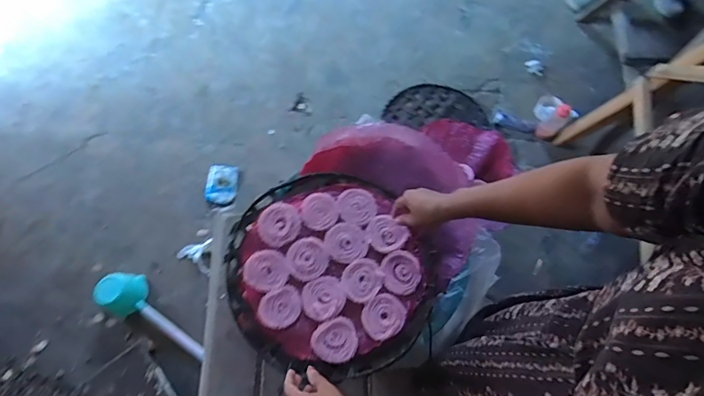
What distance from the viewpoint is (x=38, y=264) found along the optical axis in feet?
4.430

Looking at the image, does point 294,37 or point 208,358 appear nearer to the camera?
point 208,358

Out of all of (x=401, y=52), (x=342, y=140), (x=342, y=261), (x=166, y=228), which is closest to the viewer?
(x=342, y=261)

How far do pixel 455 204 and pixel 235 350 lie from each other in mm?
682

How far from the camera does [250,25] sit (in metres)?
1.588

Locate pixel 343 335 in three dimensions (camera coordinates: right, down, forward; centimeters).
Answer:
(-1.5, 25.1, 75.7)

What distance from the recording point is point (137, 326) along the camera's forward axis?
130.8 centimetres

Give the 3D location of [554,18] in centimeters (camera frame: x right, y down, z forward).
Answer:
(80.8, -71.4, 165.9)

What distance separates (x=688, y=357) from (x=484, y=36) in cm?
160.1

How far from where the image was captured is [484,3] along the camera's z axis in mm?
1684

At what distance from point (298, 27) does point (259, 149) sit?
0.519 m

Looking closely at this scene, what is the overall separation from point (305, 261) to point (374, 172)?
0.860ft

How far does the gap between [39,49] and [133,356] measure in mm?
1202

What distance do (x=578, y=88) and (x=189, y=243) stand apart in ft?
5.215

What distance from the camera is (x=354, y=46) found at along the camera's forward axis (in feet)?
5.271

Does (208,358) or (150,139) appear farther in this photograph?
(150,139)

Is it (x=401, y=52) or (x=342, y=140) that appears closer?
(x=342, y=140)

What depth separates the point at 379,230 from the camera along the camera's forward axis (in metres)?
0.850

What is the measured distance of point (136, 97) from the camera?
1566 millimetres

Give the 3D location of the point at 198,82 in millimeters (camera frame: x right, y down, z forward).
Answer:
(-593, -444, 1607)

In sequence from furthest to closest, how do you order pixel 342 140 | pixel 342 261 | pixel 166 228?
pixel 166 228 > pixel 342 140 > pixel 342 261

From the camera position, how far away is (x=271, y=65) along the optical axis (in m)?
1.607

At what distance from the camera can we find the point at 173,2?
1.686 m
